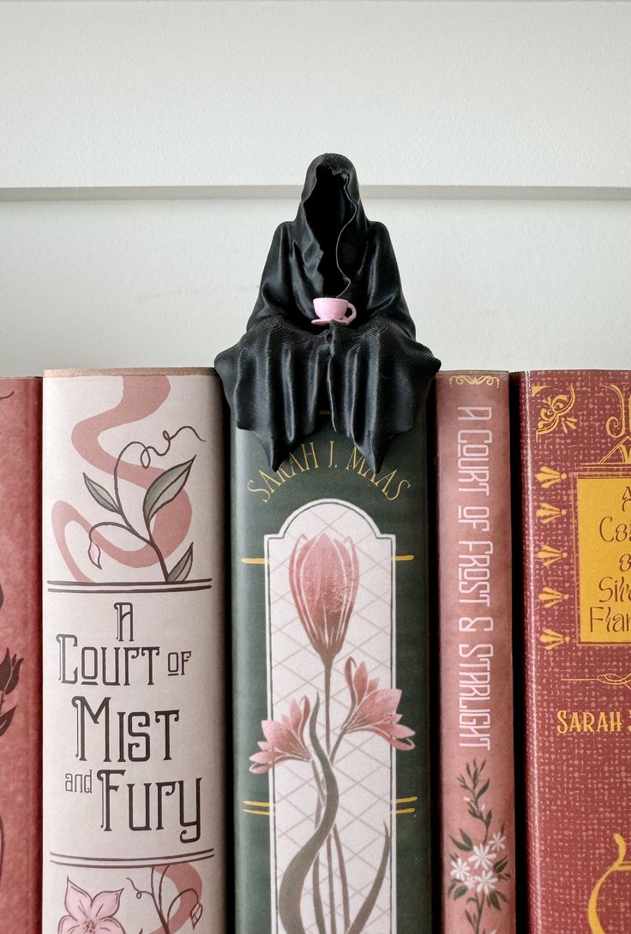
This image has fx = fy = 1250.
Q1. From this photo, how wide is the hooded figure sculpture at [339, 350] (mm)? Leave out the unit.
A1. 47

